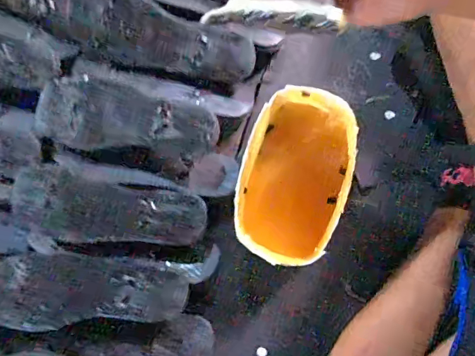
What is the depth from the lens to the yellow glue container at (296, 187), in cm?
50.3
